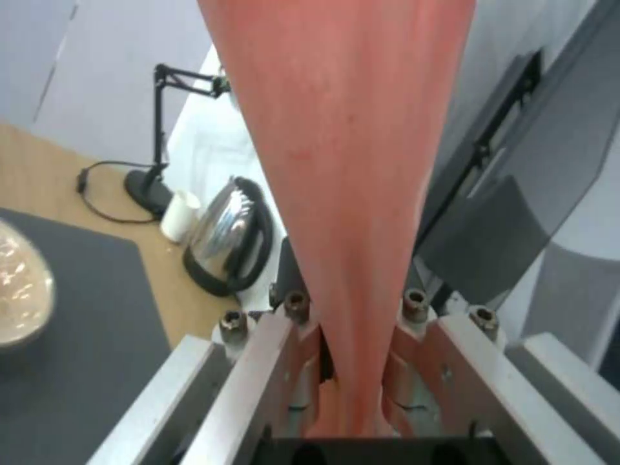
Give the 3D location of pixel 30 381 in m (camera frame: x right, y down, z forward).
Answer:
(-0.379, 0.151, 0.411)

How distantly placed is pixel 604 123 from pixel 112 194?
48.88 inches

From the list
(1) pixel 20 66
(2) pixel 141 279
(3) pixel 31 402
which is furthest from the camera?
(1) pixel 20 66

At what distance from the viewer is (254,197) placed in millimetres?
793

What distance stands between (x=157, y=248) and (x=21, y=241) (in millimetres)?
341

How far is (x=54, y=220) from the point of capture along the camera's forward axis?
63.1cm

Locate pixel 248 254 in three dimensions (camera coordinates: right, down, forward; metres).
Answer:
(-0.174, 0.048, 0.844)

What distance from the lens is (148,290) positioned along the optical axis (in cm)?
67.1

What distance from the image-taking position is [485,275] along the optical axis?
81.4 centimetres

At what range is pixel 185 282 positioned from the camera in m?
0.780

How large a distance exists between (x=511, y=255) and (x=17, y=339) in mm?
1035

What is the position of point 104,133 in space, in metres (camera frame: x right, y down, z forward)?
(-0.789, -0.277, 1.163)

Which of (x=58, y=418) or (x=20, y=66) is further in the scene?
(x=20, y=66)

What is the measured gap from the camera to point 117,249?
0.692 meters

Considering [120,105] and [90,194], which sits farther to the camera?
[120,105]

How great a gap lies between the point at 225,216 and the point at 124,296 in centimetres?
26.0

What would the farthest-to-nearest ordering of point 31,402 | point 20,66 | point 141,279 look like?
point 20,66
point 141,279
point 31,402

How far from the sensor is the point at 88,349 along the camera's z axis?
491mm

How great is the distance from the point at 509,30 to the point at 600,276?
2.735ft

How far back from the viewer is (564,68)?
1.628 ft

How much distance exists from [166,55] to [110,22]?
0.605 feet

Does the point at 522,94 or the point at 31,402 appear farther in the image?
the point at 522,94

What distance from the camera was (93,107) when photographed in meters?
1.116
